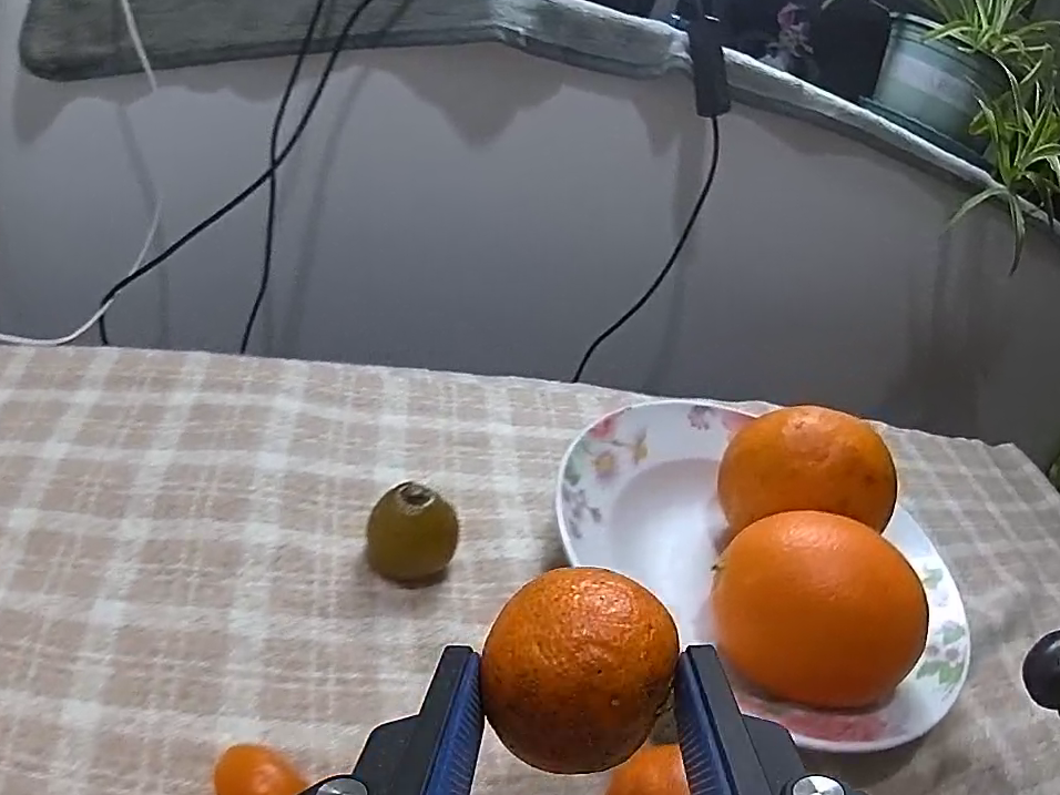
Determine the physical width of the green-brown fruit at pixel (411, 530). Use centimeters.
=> approximately 3.1 cm
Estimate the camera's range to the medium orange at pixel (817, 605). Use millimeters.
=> approximately 194 mm
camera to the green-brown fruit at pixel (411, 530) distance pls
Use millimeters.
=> approximately 217 mm
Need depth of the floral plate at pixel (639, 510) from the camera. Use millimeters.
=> approximately 271 mm
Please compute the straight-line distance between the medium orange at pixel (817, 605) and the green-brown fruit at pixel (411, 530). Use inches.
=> approximately 5.1 in
